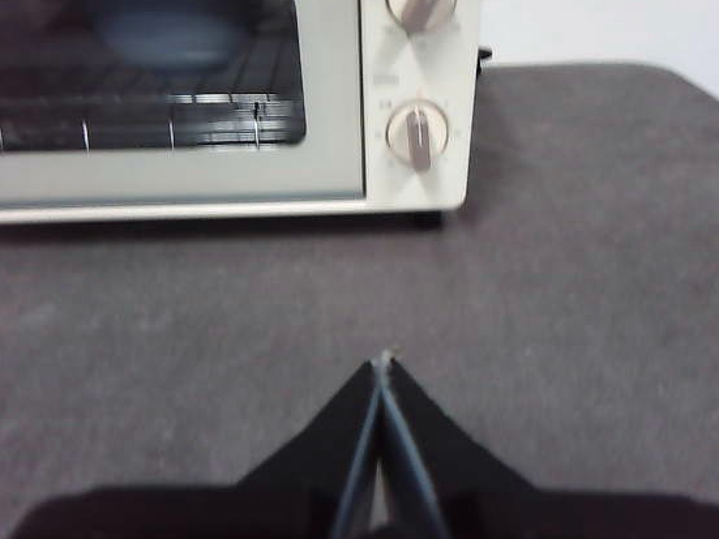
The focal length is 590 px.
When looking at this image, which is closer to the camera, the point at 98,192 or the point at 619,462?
the point at 619,462

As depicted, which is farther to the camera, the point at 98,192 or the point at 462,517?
the point at 98,192

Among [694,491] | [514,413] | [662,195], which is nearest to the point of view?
[694,491]

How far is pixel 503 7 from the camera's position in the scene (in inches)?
27.07

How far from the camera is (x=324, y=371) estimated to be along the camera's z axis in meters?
0.294

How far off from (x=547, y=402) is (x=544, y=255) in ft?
0.428

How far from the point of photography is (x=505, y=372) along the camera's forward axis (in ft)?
0.960

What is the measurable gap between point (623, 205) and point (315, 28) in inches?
10.45

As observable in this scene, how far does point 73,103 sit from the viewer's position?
0.331 metres

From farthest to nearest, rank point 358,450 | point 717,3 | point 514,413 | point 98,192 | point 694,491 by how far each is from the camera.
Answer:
1. point 717,3
2. point 98,192
3. point 514,413
4. point 694,491
5. point 358,450

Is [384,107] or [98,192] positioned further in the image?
[98,192]

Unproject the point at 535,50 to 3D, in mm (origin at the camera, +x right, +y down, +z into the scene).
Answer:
(219, -273, 721)

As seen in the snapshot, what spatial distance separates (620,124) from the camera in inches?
22.29

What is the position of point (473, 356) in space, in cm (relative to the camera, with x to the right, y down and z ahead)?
(5.9, 4.5, 30.2)

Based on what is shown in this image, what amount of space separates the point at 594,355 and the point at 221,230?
0.815ft

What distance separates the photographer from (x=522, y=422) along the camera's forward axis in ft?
0.874

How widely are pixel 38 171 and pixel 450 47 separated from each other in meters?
0.246

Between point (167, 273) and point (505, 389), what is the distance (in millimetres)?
210

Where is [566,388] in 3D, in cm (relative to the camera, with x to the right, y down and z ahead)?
(10.1, 5.8, 28.4)

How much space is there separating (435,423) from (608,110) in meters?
0.590

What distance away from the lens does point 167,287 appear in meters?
0.351

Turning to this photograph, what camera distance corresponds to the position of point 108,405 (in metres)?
0.276

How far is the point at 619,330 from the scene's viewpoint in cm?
31.7
